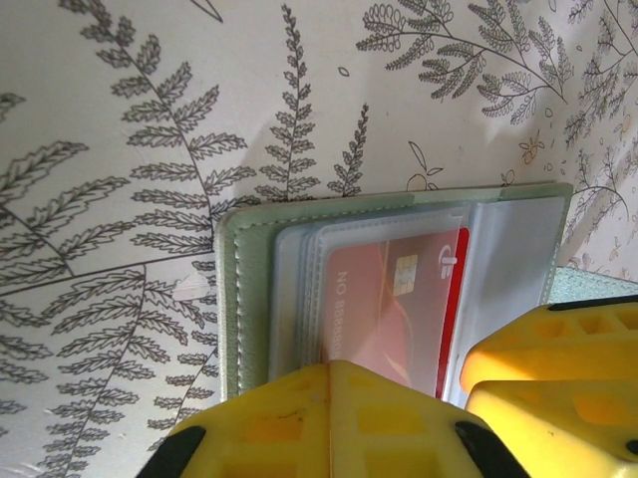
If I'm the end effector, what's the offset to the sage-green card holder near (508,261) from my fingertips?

6.8 cm right, then 0.1 cm up, then 5.8 cm forward

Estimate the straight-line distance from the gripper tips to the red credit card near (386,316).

2.4 cm

